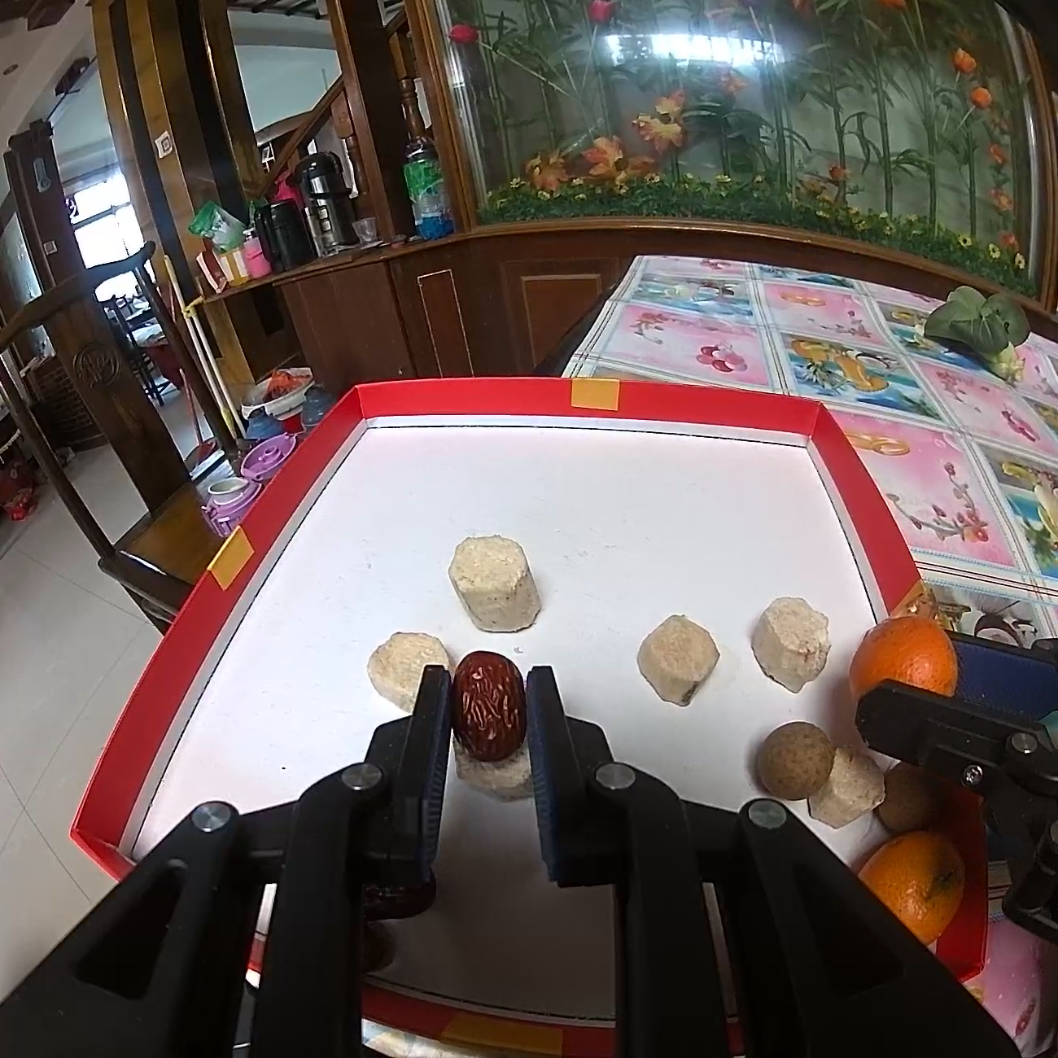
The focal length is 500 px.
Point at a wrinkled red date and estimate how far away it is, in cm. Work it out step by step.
Position in the image: (486, 681)
Endpoints: (489, 652), (489, 762)
Apparent size = 762 - 652 = 110 px
Real size ≈ 2.7 cm
Distance = focal length * real size / apparent size = 500 * 2.7 / 110 = 12.3 cm
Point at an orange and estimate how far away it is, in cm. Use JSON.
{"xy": [907, 648], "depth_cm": 9.2}
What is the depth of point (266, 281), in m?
1.340
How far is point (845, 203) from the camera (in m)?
0.817
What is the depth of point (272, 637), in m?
0.181
